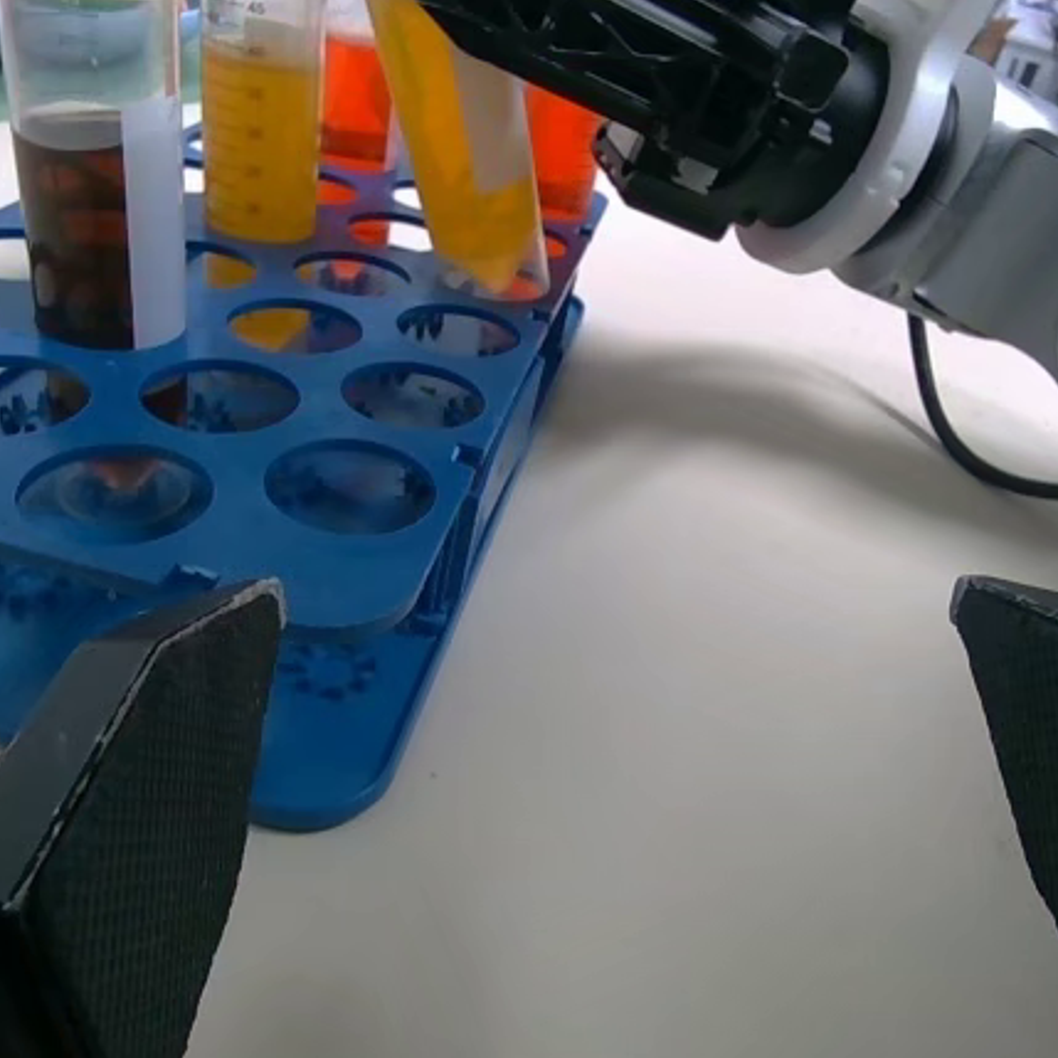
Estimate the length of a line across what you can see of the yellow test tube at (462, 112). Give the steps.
Real span ~ 2.8 cm
Endpoints: (403, 129), (522, 96)
Span in the image = sqrt((522 - 403)**2 + (129 - 96)**2) = 123 px
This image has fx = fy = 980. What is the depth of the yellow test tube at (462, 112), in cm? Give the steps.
Depth = focal length * real span / span in the image = 980 * 2.8 / 123 = 22.3 cm
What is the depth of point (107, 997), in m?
0.06
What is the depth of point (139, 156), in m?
0.17
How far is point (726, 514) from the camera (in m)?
0.26
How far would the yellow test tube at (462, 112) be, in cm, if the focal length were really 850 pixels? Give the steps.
Depth = focal length * real span / span in the image = 850 * 2.8 / 123 = 19.3 cm
